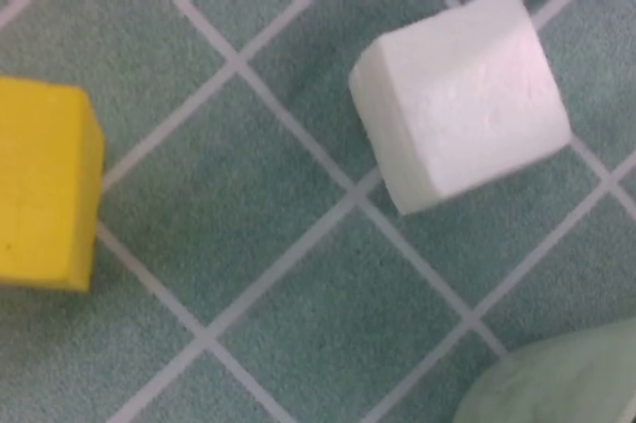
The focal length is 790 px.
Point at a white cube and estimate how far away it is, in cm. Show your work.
Location: (456, 97)
Edge pixels: (368, 135), (548, 66)
Span in the image = √((548 − 368)² + (135 − 66)²) = 193 px
Actual span ≈ 4.1 cm
Distance = focal length × actual span ÷ span in the image = 790 × 4.1 ÷ 193 = 16.8 cm
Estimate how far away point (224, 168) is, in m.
0.19
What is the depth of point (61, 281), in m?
0.15
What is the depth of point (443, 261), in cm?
19.8
